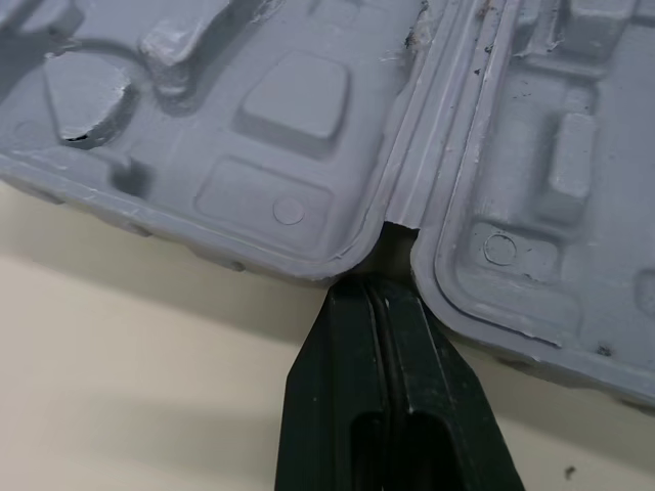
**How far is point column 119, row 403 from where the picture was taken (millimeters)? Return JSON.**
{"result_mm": 97}

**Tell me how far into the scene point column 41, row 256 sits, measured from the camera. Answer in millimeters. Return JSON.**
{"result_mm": 106}

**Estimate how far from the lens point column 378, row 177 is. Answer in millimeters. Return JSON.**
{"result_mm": 92}

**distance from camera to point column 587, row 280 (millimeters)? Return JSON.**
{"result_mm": 91}

